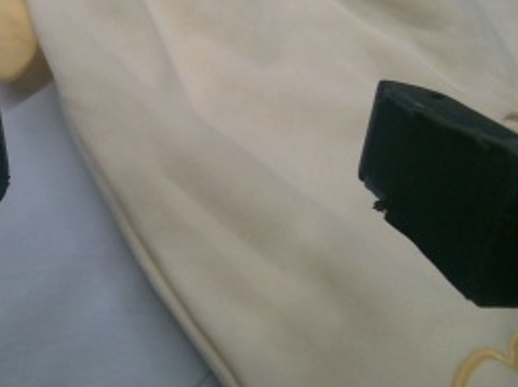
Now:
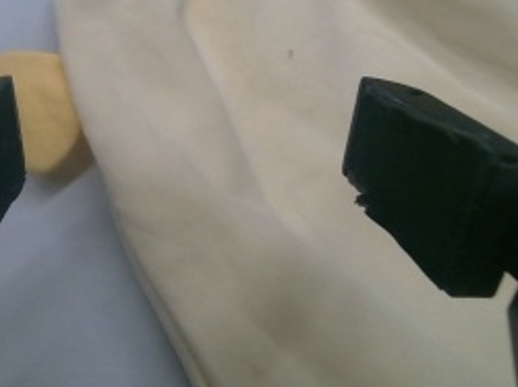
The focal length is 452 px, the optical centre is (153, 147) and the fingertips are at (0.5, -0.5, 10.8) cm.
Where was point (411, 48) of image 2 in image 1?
out of view
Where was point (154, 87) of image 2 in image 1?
[100, 16]
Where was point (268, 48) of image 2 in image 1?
out of view
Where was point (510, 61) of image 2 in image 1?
[399, 1]
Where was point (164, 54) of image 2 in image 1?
out of view
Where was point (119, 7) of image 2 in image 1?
out of view
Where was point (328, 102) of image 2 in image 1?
[246, 32]
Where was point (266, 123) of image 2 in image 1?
[194, 48]
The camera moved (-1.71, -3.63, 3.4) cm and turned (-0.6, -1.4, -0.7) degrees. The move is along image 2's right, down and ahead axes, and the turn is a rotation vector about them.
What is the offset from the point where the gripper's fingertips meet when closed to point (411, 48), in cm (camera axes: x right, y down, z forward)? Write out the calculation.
In image 1: out of view, so can't triangulate
Estimated depth ≈ 18.1 cm
Right of the camera = (x − centre x) × depth ÷ focal length = (411 − 153) × 18.1 ÷ 452 = 10.3 cm
Down from the camera = (y − centre y) × depth ÷ focal length = (48 − 147) × 18.1 ÷ 452 = -4.0 cm
Offset = (right, down, depth) − fingertips = (10.3, -4.0, 18.1) − (0.5, -0.5, 10.8) = (9.8, -3.5, 7.3) cm
Between the fingers? no
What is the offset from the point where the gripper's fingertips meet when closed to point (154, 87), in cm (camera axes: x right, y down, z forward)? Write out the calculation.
In image 1: (100, 16)
Lens distortion: small
Corrected for the turn = (100, 16) rotated by (0.6, 1.4, 0.7) degrees = (113, 11)
Disparity in y = 11 − 87 = -76 px
Pixels from centre = 11 − 147 = -136 px
Depth = (focal length × move down − pixels from centre × move ahead) ÷ disparity = (452 × (-3.63) − (-136) × 3.4) ÷ (-76) = (-1640.76 − (-462.4)) ÷ (-76) = -1178.36 ÷ (-76) = 15.5 cm
Right of the camera = (x − centre x) × depth ÷ focal length = (154 − 153) × 15.5 ÷ 452 = 0.0 cm
Down from the camera = (y − centre y) × depth ÷ focal length = (87 − 147) × 15.5 ÷ 452 = -2.1 cm
Offset = (right, down, depth) − fingertips = (0.0, -2.1, 15.5) − (0.5, -0.5, 10.8) = (-0.5, -1.6, 4.7) cm
Between the fingers? no
